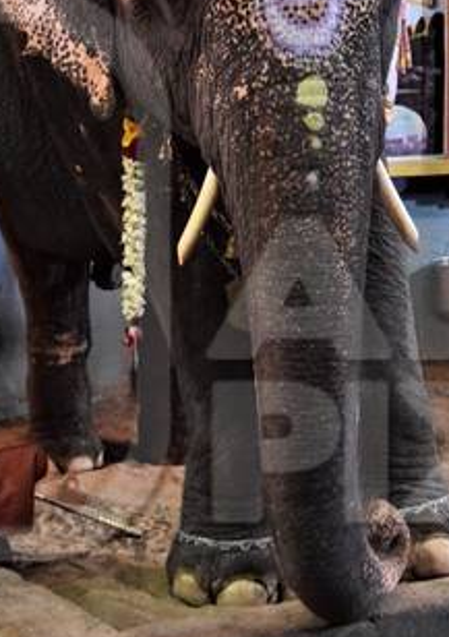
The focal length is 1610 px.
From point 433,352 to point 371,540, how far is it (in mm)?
3937

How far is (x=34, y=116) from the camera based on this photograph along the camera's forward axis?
16.0ft

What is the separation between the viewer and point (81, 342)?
5758 millimetres

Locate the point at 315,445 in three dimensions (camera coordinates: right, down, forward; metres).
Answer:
(0.17, 0.24, 3.05)

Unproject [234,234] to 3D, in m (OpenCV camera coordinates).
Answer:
(0.02, -0.19, 3.56)

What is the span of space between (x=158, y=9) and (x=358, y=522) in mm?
1212

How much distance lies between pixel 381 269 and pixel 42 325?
73.4 inches

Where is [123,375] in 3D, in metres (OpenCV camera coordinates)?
(-0.44, 0.25, 7.07)

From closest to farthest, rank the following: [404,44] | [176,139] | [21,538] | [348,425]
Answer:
[348,425]
[176,139]
[21,538]
[404,44]

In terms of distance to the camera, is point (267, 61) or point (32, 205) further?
point (32, 205)

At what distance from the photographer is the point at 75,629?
11.4ft

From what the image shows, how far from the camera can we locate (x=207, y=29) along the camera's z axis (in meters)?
3.35

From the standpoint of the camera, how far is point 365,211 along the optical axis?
322cm

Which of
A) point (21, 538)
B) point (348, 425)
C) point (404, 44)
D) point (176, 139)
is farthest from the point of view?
point (404, 44)

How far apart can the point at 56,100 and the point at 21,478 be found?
104 cm

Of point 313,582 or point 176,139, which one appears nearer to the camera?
point 313,582

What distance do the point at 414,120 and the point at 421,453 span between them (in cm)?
414

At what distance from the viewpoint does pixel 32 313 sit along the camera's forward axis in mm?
5714

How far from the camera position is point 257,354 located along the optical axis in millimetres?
3145

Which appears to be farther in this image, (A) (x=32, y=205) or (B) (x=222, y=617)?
(A) (x=32, y=205)

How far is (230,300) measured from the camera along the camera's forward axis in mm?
3928

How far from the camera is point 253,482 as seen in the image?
3.89 meters

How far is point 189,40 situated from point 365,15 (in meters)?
0.42
